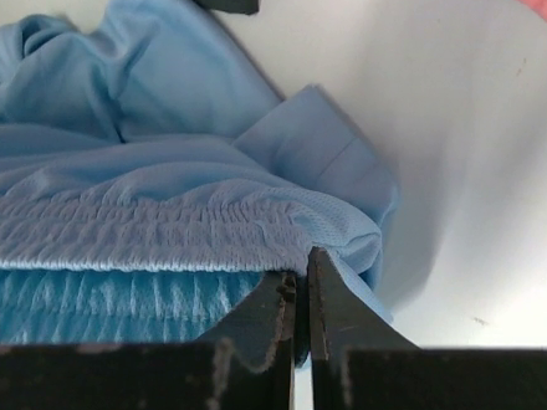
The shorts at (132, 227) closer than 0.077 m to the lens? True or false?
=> false
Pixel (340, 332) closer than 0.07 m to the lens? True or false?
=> false
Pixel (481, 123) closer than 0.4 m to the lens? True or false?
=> true
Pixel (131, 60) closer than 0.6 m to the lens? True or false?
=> true
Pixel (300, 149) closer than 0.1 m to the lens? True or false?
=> false
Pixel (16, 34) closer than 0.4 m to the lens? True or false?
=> true
